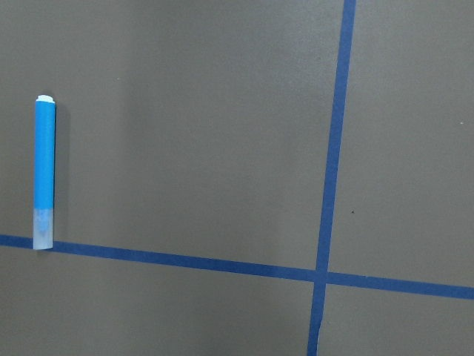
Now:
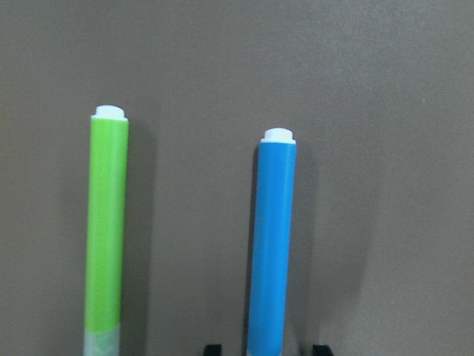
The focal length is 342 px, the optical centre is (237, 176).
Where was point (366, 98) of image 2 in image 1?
[91, 79]
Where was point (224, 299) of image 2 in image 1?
[27, 185]
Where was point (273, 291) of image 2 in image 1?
[42, 174]
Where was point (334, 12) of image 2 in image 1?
[73, 38]
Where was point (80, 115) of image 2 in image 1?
out of view
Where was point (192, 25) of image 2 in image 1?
[7, 49]
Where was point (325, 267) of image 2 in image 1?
[76, 165]
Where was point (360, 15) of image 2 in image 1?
[86, 39]
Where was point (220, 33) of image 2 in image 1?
[21, 52]
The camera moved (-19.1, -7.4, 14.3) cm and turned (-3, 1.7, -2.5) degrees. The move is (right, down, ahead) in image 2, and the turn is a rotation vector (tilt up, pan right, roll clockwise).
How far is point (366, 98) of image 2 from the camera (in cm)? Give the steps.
In image 1: (91, 79)
Lens distortion: small
With the camera's turn undone = (91, 79) rotated by (3, -1.7, 2.5) degrees = (81, 51)
Shift in x = 81 − 366 = -285 px
Pixels from centre = 81 − 237 = -156 px
Depth = (focal length × move right − pixels from centre × move ahead) / shift = (342 × (-19.1) − (-156) × 14.3) / (-285) = (-6532.2 − (-2230.8)) / (-285) = -4301.4 / (-285) = 15.1 cm
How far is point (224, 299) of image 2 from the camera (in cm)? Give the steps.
In image 1: (27, 185)
Lens distortion: small
With the camera's turn undone = (27, 185) rotated by (3, -1.7, 2.5) degrees = (13, 158)
Shift in x = 13 − 224 = -211 px
Pixels from centre = 13 − 237 = -224 px
Depth = (focal length × move right − pixels from centre × move ahead) / shift = (342 × (-19.1) − (-224) × 14.3) / (-211) = (-6532.2 − (-3203.2)) / (-211) = -3329 / (-211) = 15.8 cm
